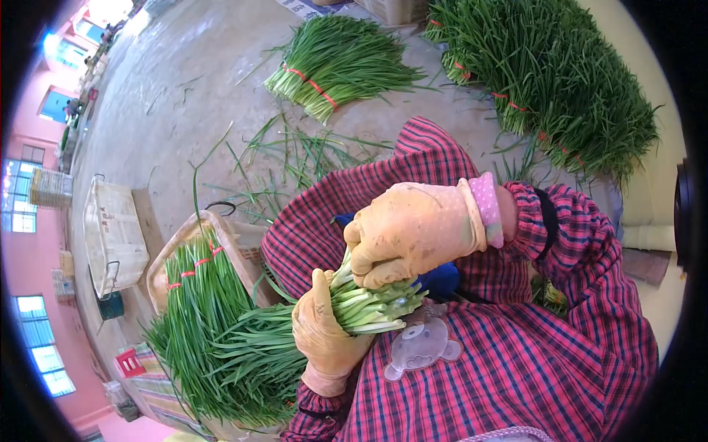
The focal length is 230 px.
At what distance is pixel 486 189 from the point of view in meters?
0.154

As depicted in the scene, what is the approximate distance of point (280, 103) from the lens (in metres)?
0.847

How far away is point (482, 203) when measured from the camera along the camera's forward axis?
6.09 inches

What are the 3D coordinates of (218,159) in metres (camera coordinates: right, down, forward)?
(-0.584, -0.260, 0.897)

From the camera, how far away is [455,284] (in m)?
0.294

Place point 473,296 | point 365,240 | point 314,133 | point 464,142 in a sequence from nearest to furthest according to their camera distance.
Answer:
1. point 365,240
2. point 473,296
3. point 464,142
4. point 314,133

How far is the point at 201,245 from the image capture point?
513mm

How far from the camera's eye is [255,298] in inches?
17.43

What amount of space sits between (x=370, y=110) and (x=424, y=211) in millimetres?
727

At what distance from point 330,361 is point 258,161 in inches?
31.63

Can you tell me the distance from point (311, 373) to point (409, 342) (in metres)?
0.147

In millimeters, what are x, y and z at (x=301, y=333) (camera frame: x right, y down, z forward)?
(-55, 144, 247)

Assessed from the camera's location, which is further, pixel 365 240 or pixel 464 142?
pixel 464 142

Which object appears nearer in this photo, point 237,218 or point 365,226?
point 365,226

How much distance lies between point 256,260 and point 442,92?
0.853 metres

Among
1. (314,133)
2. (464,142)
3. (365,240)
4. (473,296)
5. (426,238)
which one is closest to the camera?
(426,238)

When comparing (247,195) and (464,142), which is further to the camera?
(247,195)

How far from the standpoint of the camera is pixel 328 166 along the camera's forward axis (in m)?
0.785

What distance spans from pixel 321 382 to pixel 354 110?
83.0 centimetres

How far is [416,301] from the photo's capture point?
0.223 metres

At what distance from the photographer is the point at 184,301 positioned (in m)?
0.462

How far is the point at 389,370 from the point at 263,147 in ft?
2.862

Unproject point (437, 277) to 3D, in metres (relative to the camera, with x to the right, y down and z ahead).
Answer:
(0.130, 0.088, 0.298)
